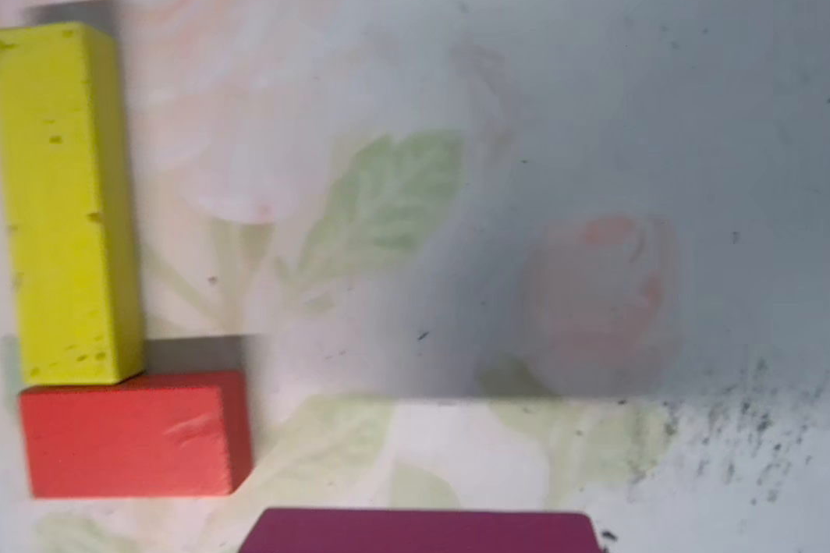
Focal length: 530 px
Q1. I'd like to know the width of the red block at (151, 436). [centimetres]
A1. approx. 3.1cm

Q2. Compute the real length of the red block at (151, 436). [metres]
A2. approx. 0.063m

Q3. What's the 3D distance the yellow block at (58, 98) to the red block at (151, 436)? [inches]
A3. approx. 3.4in

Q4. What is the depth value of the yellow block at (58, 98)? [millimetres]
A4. approx. 138mm

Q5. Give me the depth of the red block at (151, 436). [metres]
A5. approx. 0.143m

